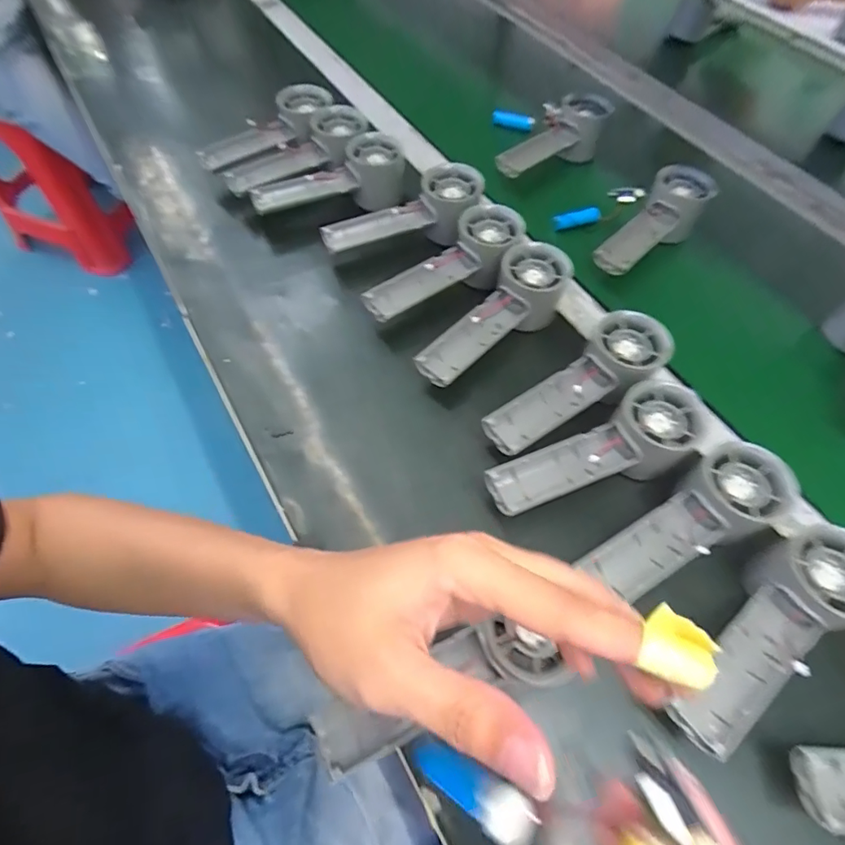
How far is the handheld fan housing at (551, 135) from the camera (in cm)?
57.4
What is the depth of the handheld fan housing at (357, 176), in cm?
50.7
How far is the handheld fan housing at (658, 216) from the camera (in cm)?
49.5
